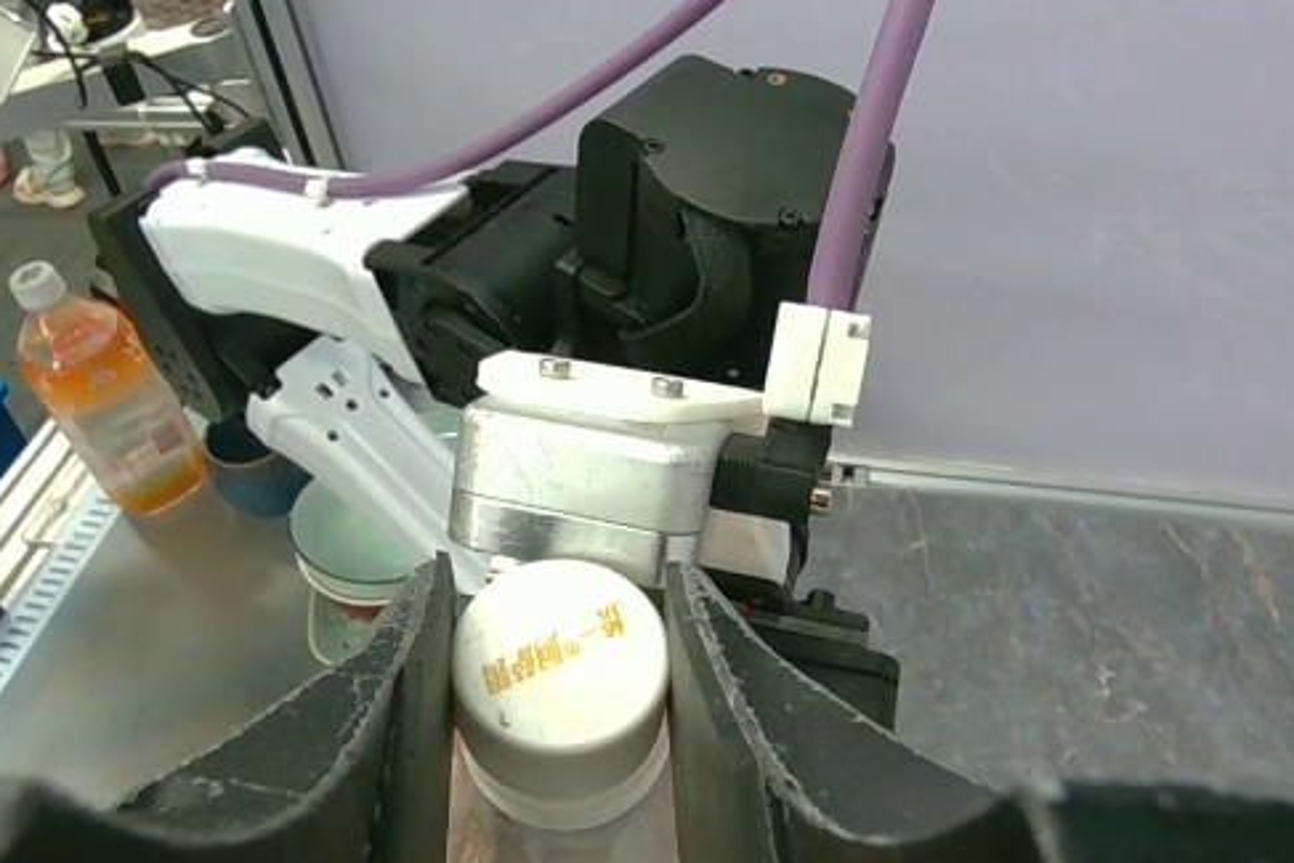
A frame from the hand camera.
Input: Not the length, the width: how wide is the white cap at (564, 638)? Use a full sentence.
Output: A grasp on the white cap at (564, 638) requires a jaw opening of about 0.8 in.
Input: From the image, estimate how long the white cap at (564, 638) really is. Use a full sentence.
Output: The estimate for the length of the white cap at (564, 638) is 1.3 in.
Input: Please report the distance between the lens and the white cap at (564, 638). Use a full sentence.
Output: By my estimate, the white cap at (564, 638) is 4.9 in from the camera.
